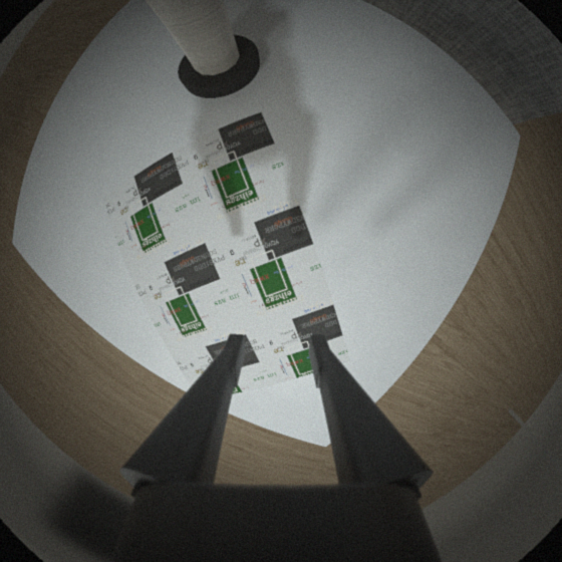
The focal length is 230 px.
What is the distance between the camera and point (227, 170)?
20.4 centimetres

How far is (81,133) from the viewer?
0.595ft

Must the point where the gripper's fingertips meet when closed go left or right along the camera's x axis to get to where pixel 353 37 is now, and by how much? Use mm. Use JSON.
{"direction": "right", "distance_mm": 91}

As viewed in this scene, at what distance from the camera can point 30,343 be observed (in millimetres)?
1125

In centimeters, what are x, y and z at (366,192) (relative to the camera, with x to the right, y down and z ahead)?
(8.7, -9.0, 20.9)

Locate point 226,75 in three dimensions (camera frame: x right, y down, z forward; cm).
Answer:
(-5.5, -20.5, 15.9)

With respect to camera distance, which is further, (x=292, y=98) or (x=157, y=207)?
(x=157, y=207)

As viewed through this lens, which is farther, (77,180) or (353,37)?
(77,180)

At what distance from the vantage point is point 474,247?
0.722 feet

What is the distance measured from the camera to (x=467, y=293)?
0.965 meters

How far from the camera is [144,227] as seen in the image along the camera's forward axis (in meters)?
0.218

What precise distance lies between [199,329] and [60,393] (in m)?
2.472

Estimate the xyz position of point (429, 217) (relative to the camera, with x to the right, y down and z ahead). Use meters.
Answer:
(0.167, -0.072, 0.213)

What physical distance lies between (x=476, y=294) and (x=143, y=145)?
59.14 inches

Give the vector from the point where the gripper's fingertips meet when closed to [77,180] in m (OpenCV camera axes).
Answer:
(-0.271, -0.178, 0.052)

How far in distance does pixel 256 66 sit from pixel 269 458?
6.134ft

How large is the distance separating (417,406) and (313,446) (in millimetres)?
748

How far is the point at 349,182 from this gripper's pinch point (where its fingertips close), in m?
0.169

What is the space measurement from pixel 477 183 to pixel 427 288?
16.0 centimetres

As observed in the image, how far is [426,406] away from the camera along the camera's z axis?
3.860 feet

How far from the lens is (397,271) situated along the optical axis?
0.754 ft

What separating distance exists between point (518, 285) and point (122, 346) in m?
1.962

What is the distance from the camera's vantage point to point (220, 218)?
0.217 m
